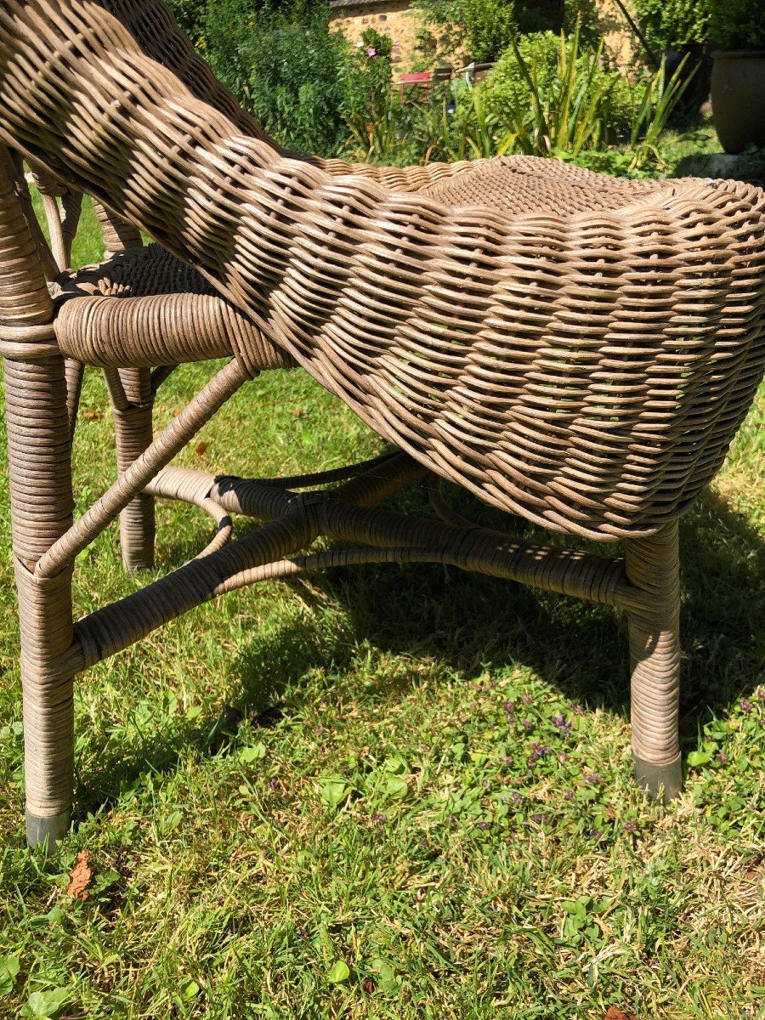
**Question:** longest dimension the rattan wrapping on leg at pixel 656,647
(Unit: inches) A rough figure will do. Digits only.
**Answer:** 7

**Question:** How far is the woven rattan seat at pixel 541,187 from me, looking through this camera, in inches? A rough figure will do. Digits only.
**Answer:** 44

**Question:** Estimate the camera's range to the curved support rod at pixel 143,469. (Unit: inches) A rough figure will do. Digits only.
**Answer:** 40

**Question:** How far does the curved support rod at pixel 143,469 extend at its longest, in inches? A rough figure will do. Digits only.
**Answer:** 8

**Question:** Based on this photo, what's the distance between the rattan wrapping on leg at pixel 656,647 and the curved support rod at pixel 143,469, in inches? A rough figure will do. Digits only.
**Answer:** 16

